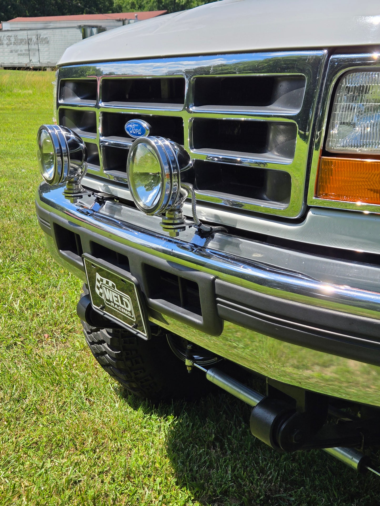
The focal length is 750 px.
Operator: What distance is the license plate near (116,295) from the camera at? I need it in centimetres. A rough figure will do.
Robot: ~199 cm
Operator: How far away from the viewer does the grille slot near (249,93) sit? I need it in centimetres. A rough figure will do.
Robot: ~179 cm
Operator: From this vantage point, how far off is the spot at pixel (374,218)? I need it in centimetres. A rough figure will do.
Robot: ~157 cm
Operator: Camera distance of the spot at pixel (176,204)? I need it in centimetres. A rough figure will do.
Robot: ~173 cm
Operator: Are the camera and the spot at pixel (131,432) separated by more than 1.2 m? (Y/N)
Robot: Y
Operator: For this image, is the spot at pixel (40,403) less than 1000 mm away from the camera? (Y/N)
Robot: N
